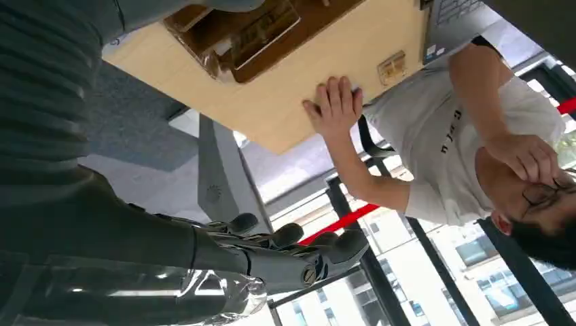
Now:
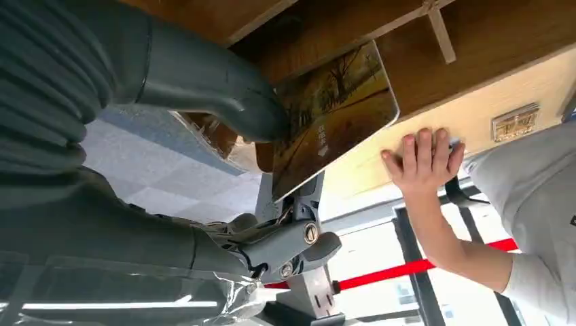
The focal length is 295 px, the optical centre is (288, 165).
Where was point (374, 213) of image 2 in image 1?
[311, 187]
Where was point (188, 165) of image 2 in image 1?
[117, 167]
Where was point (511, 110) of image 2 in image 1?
[388, 57]
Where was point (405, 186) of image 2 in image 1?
[325, 131]
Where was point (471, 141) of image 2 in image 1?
[366, 87]
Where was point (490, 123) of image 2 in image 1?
[377, 70]
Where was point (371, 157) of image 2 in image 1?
[295, 109]
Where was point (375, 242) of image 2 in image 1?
[316, 214]
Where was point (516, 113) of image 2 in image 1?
[392, 59]
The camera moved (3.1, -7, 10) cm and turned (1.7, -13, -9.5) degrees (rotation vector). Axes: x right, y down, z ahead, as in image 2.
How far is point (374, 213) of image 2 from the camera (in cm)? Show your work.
Match in image 1: (311, 187)
Lens distortion: small
With the camera's turn undone = (311, 187) rotated by (-1.7, 13, 9.5) degrees = (376, 206)
Disparity in y = 206 - 213 = -7 px, too small to triangulate
Depth by eye ≈ 350.7 cm
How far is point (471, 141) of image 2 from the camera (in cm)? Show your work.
Match in image 1: (366, 87)
Lens distortion: small
With the camera's turn undone = (366, 87) rotated by (-1.7, 13, 9.5) degrees = (455, 110)
Disparity in y = 110 - 141 = -31 px
Pixels from centre = 110 - 165 = -55 px
Depth = (focal length * move down - pixels from centre * move ahead) / disparity = (295 * (-7) - (-55) * 10) / (-31) = (-2065 - (-550)) / (-31) = -1515 / (-31) = 48.9 cm
